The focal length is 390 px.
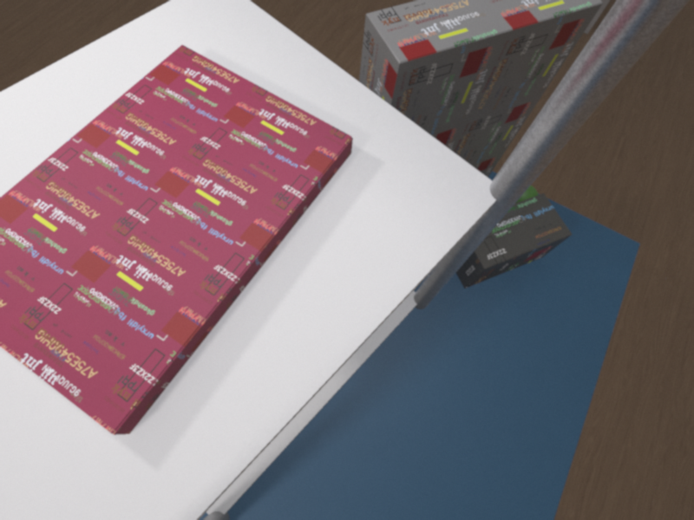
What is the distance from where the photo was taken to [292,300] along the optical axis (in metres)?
0.24

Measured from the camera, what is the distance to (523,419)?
469 mm

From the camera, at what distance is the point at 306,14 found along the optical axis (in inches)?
66.90

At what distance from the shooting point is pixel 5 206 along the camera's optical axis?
0.757ft

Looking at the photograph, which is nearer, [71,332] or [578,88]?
[578,88]

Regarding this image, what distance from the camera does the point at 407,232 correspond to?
0.846ft

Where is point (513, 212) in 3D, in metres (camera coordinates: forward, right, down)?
(0.494, 0.208, -0.059)

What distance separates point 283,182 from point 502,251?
1.054ft

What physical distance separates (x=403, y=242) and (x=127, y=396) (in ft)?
0.58

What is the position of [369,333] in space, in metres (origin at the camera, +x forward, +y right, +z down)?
(0.231, 0.013, 0.043)

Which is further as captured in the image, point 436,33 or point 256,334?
point 436,33

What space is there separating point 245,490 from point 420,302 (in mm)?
285

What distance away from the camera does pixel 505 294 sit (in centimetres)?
53.0

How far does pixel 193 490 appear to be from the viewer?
0.20 m

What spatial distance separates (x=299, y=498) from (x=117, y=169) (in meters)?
0.37

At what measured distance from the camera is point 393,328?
1.608 ft

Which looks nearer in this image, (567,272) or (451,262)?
(451,262)
